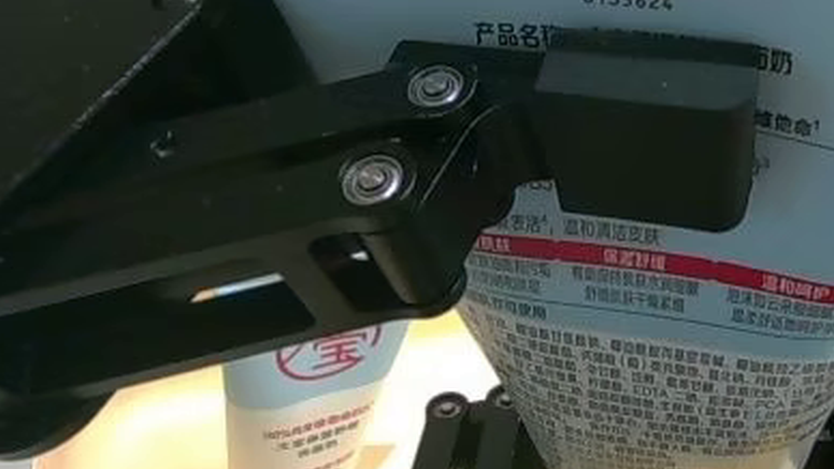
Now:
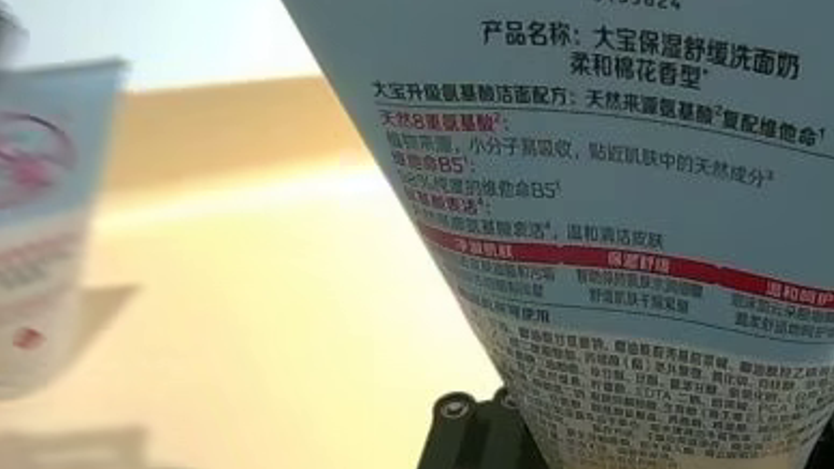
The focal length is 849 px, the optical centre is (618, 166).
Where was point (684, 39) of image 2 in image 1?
moved
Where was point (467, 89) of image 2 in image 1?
moved
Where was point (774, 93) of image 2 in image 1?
moved
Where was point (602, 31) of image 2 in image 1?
moved
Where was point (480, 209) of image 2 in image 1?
moved
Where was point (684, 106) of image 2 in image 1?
moved
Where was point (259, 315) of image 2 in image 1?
out of view
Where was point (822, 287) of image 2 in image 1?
on the gripper
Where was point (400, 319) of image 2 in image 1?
out of view
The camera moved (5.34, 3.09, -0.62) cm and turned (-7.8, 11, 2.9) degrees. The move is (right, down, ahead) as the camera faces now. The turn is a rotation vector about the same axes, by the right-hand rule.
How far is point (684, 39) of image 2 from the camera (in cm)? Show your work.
In image 1: it moved, so can't triangulate
Depth by eye ≈ 7.0 cm
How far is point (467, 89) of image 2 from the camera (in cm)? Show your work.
In image 1: it moved, so can't triangulate
Depth by eye ≈ 7.6 cm
